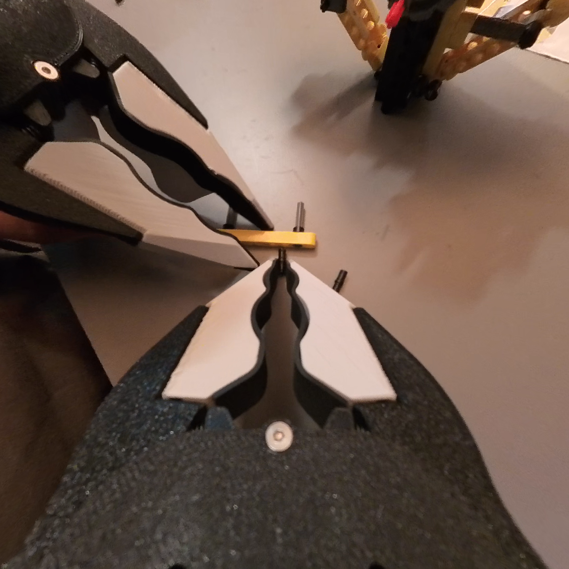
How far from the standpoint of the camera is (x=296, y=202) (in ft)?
0.547

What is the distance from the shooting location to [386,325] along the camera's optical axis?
0.141 m

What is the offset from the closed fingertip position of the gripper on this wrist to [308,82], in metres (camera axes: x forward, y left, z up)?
(0.037, -0.019, 0.146)

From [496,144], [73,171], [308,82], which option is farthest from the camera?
[308,82]

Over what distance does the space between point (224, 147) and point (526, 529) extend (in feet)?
0.926

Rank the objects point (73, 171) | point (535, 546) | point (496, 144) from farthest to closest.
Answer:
point (496, 144)
point (535, 546)
point (73, 171)

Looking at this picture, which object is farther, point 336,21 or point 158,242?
point 336,21

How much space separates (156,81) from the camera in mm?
115

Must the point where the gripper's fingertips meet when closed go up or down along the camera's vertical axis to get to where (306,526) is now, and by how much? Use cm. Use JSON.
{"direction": "down", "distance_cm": 5.5}

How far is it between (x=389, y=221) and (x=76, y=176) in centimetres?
16.2

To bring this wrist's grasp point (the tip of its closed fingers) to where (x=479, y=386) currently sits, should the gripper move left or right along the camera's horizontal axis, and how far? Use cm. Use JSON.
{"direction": "right", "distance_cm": 10.5}

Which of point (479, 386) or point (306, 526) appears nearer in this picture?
point (306, 526)

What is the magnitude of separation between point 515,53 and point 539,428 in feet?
0.819

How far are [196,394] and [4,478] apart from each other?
0.123 metres

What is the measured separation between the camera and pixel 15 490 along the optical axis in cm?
10.7

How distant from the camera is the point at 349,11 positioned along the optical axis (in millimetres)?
152

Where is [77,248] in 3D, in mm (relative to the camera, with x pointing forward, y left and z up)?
(178, 155, 27)

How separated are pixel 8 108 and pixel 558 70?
0.309 m

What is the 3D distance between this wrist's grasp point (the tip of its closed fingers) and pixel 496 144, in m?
0.162

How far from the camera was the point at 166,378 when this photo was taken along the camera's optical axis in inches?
2.69

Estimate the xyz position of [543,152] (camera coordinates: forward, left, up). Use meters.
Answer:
(0.154, -0.167, 0.085)

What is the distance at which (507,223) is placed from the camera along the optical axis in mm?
147

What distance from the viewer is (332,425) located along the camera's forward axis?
0.189 feet

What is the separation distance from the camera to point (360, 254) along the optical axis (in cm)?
15.3

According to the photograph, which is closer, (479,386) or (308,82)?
(479,386)

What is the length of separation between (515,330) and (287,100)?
220 mm

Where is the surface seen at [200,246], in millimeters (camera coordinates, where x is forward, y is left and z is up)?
(120, 42, 19)
